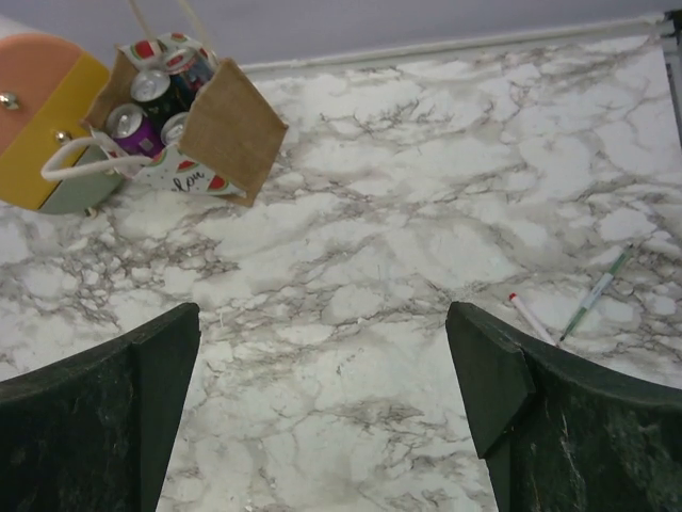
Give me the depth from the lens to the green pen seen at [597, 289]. 46 centimeters
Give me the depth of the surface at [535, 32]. 59 centimeters
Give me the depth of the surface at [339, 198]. 59 centimeters
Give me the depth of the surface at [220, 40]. 67 centimeters
